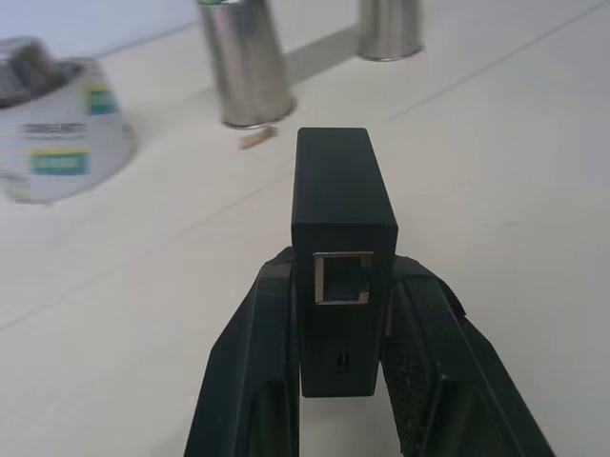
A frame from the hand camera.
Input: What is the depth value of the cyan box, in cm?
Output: Cyan box not found
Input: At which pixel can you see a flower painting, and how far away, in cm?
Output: Not in frame
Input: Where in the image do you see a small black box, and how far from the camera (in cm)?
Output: 343,190, 7.5 cm
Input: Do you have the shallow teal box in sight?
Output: Nope
